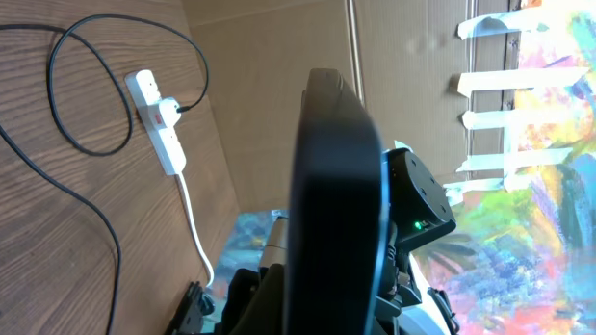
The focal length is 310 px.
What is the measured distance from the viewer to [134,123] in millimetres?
557

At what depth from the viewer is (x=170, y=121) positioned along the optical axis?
0.58 metres

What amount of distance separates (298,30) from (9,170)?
71.1 centimetres

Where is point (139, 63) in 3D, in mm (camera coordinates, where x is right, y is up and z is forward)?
(-306, 201, 598)

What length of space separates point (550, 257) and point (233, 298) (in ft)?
4.36

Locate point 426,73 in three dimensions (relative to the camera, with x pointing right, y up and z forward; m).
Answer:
(0.358, 0.263, 0.875)

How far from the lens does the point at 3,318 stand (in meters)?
0.31

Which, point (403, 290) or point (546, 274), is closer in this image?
point (403, 290)

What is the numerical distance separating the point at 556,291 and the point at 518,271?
0.18 m

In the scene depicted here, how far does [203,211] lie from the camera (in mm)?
784

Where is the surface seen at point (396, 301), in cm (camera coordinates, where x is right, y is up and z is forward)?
(8.5, -11.6, 26.9)

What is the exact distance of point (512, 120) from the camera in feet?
3.01

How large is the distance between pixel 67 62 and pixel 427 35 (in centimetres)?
81.0

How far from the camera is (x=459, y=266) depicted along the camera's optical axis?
1.14 metres

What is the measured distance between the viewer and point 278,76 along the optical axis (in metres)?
0.90

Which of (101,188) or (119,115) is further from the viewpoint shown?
(119,115)

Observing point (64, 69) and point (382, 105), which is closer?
point (64, 69)

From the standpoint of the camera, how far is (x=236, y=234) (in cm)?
111.8

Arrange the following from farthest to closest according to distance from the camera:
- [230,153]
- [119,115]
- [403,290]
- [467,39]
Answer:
[230,153] > [467,39] > [119,115] > [403,290]

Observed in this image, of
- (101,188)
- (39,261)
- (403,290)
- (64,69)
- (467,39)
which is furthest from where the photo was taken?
(467,39)

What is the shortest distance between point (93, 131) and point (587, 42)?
116.6cm

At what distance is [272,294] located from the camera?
0.07 metres

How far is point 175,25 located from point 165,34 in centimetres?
7.9
